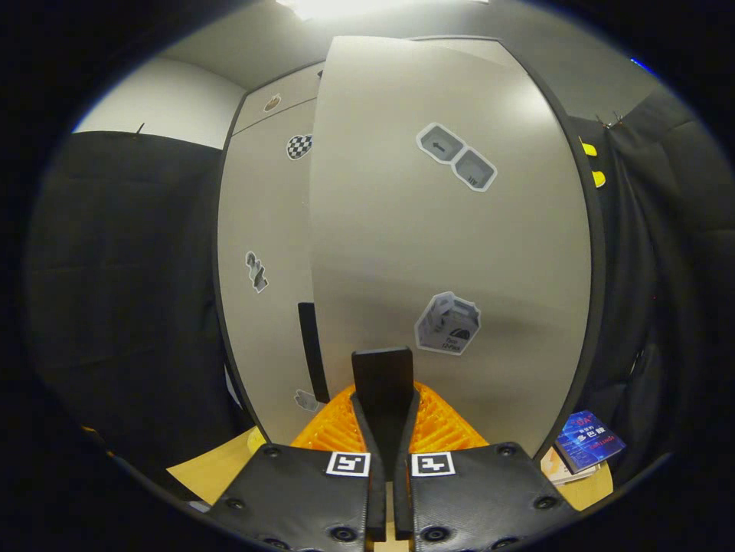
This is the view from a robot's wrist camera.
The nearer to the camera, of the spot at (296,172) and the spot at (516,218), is the spot at (516,218).
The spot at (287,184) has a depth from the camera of twelve inches.
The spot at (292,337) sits twelve inches from the camera.
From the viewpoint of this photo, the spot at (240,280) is fourteen inches away.
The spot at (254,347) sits fourteen inches from the camera.
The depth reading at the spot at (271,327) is thirteen inches.
